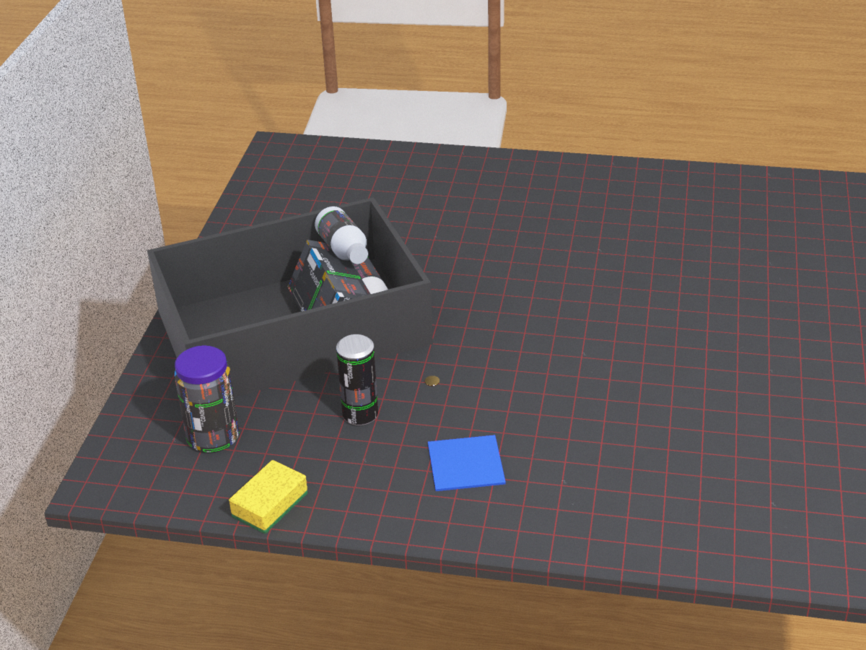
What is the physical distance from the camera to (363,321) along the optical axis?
2095 mm

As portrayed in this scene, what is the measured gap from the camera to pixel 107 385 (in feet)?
8.873

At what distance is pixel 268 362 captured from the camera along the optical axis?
207.3 centimetres

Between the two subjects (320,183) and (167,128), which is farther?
(167,128)

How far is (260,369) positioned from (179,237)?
159.6 cm

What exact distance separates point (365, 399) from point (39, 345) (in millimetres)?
707

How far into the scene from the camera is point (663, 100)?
13.432ft

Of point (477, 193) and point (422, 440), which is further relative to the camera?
point (477, 193)

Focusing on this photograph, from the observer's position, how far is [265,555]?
270.8cm

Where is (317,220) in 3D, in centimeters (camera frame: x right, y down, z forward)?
(-18.7, -16.9, 224.4)

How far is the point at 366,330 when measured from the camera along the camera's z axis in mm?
2107

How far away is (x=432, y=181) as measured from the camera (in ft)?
8.372

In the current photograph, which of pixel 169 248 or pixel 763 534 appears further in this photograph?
pixel 169 248

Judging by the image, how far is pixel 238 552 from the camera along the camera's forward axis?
2716mm

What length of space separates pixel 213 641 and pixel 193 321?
664 millimetres

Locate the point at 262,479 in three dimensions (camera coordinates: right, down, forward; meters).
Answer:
(-0.233, 0.211, 1.896)

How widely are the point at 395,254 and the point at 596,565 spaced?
2.157ft
